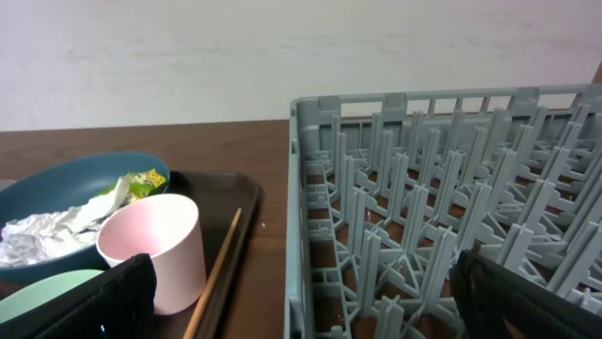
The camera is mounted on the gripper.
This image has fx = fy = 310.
[request] Is the black tray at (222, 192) left or right of the gripper, and by how much?
[reply] 4.1 inches left
[request] How big is the sideways gap from the hand to the pinkish-white cup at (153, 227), and which way?
[reply] 5.2 inches left
[request] lateral/vertical alignment correction for the wooden chopstick
[reply] 3.4 inches left, 5.9 inches down
[request] how far left or right do the fingers have to go to be in line with the dark-blue bowl-plate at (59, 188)
[reply] 12.3 inches left
